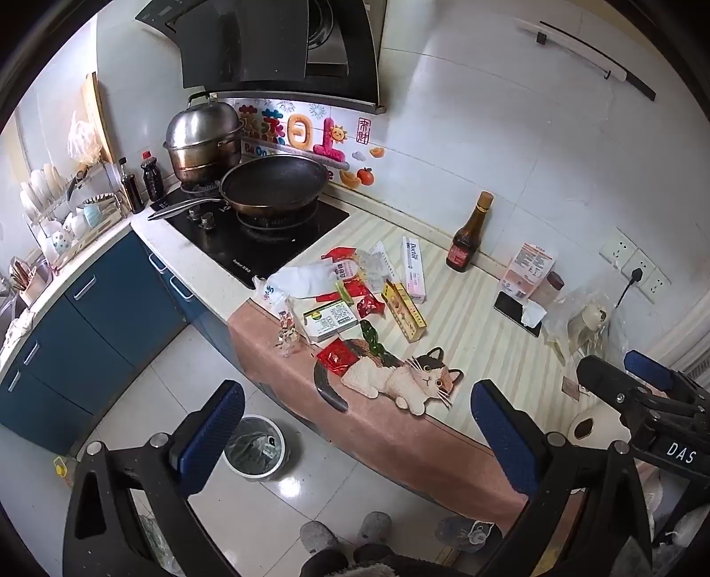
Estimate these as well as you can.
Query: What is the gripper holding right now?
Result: Nothing
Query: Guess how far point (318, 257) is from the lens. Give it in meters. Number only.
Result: 0.705
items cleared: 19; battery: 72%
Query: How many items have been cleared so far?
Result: 19 items have been cleared so far.
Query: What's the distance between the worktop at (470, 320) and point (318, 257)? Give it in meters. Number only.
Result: 0.421
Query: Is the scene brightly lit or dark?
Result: The scene is brightly lit, with light reflecting off the floor tiles.
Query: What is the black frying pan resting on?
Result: The black frying pan is resting on the black stove, next to the steel pot.
